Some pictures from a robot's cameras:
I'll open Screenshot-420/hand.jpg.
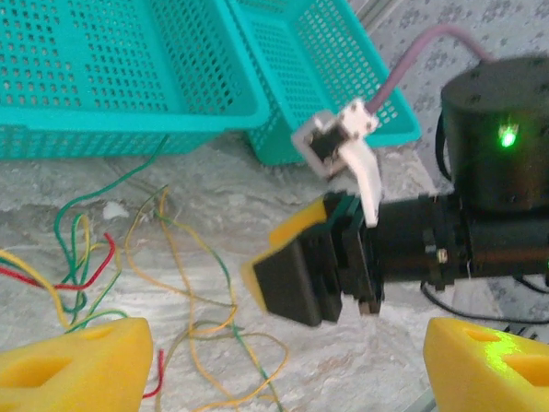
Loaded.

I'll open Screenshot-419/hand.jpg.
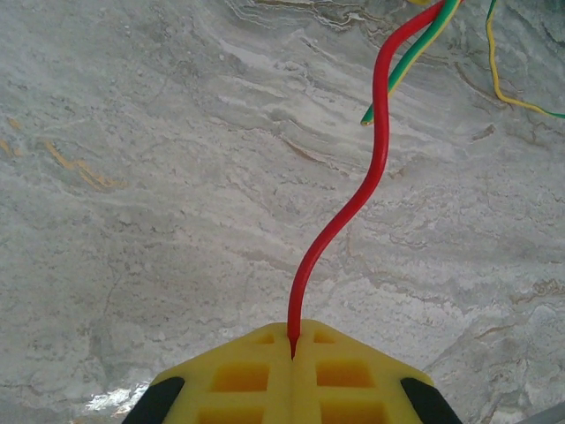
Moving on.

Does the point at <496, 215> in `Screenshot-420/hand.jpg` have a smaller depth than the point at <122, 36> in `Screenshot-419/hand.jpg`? No
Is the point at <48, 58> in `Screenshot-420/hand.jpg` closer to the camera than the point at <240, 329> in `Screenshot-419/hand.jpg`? No
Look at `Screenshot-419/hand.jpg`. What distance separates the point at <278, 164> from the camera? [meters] 0.171 meters
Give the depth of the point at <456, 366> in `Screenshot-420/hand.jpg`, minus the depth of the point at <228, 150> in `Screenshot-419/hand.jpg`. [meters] -0.083 meters
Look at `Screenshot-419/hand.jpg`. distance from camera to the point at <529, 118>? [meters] 0.249 meters
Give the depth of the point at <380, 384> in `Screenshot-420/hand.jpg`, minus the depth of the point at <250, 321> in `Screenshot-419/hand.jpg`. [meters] 0.246 meters
